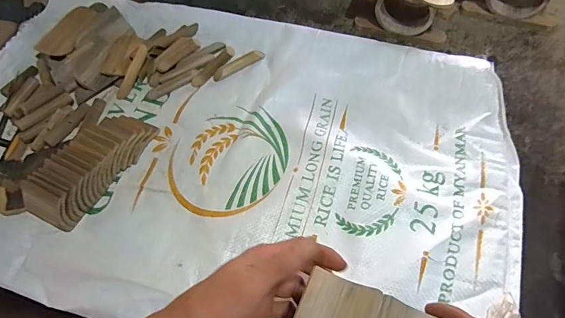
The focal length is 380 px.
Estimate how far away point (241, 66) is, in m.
0.544
